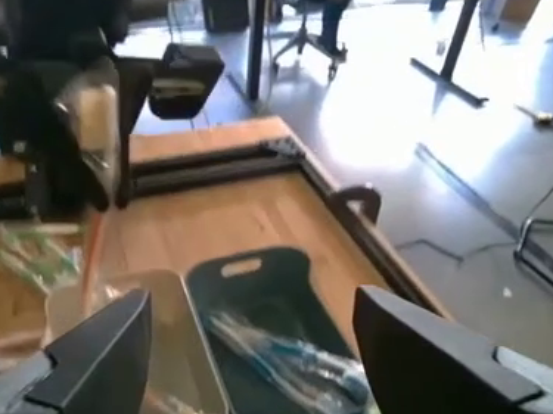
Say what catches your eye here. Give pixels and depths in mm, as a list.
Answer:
- teal bin (273, 344): 479 mm

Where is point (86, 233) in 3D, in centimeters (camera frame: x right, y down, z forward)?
(-26.2, 3.6, 62.7)

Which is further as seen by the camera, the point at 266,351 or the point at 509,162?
the point at 509,162

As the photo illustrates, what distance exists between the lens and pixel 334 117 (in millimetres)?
2793

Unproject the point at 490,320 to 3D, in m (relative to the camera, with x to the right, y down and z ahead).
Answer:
(0.719, 0.389, 1.705)

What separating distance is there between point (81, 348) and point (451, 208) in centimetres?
227.0

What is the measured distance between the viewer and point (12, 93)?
23.4 cm

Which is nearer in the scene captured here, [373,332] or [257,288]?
[373,332]

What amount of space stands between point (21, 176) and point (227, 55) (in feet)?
9.08

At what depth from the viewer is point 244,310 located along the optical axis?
1.791ft

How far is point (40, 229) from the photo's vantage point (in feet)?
2.02

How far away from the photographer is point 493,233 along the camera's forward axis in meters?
2.08

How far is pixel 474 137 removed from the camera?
8.929 ft

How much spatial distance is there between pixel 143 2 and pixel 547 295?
5.518 ft

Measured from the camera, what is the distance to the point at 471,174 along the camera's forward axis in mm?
2427

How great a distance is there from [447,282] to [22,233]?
157.8 cm

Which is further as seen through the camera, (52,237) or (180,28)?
(180,28)

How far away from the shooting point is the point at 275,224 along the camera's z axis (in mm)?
689
